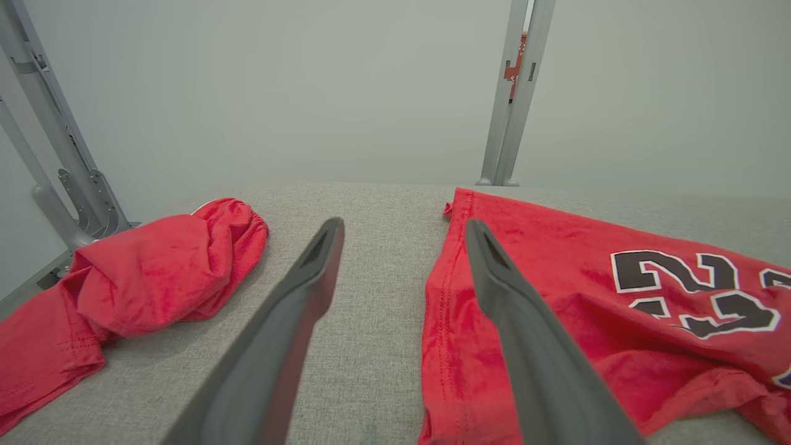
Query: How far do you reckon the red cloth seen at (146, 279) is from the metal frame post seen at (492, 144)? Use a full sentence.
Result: The red cloth seen at (146, 279) and the metal frame post seen at (492, 144) sit about 65.6 cm from each other.
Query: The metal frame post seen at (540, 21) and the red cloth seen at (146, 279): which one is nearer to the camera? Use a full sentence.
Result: Comparing the metal frame post seen at (540, 21) with the red cloth seen at (146, 279), the nearer to the camera is the red cloth.
